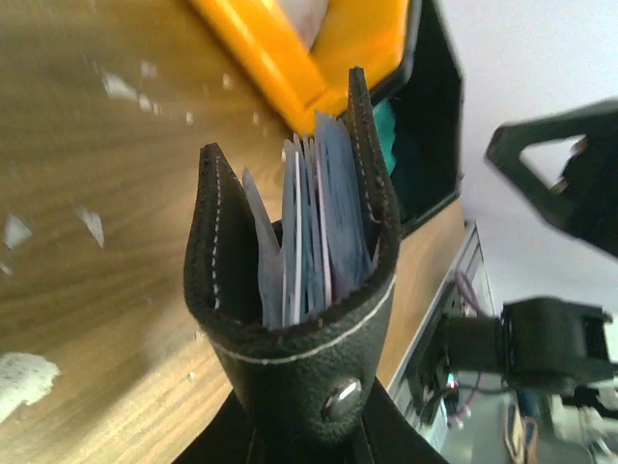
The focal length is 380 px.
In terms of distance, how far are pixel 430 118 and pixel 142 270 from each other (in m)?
0.286

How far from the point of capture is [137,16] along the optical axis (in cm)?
16.6

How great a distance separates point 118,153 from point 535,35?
1.960 ft

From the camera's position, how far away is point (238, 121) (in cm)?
21.1

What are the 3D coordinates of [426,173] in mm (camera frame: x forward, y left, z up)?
(308, -97, 51)

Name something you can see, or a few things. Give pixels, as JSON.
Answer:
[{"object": "card holder", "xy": [291, 329]}]

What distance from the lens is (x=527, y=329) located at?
358 millimetres

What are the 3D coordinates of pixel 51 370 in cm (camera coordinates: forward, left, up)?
(12.4, 8.5, -4.5)

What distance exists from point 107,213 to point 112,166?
19mm

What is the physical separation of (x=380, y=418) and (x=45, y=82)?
5.99 inches

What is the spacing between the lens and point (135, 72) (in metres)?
0.162

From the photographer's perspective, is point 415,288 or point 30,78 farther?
point 415,288

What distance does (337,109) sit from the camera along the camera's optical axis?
0.674 feet

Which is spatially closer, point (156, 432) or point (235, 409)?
point (235, 409)

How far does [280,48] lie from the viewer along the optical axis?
0.184 m

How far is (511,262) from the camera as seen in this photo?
0.671 meters

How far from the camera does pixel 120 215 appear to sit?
15.0cm

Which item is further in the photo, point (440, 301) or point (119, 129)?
point (440, 301)
